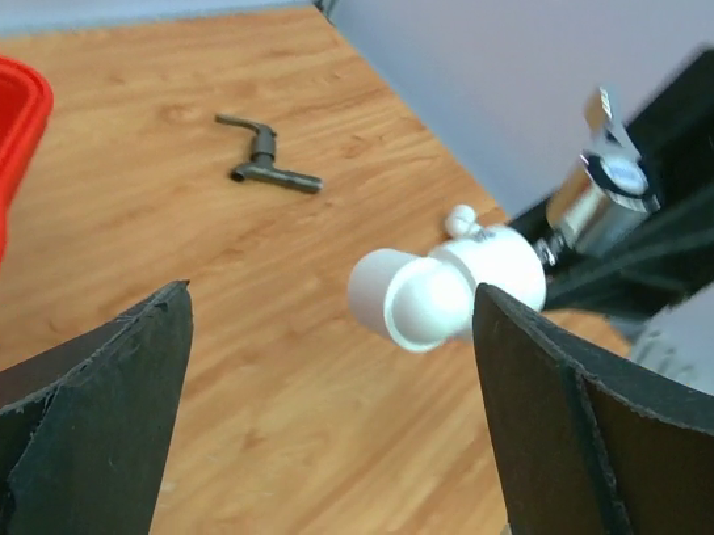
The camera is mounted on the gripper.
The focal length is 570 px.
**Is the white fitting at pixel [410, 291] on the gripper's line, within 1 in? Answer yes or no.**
no

